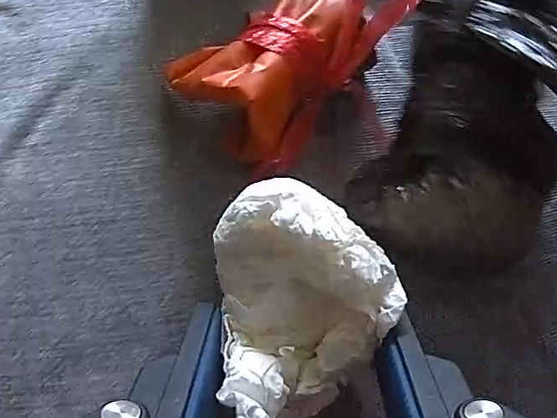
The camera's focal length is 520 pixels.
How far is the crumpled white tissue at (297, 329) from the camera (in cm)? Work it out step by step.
Physical size ≈ 4.0 cm
Opposite edges: (214, 252), (348, 376)
Apparent size = √((348 − 214)² + (376 − 252)²) = 183 px
Distance = focal length × physical size / apparent size = 520 × 4.0 / 183 = 11.4 cm
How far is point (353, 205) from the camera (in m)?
0.155
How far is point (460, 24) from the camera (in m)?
0.147
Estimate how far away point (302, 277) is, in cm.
10.7
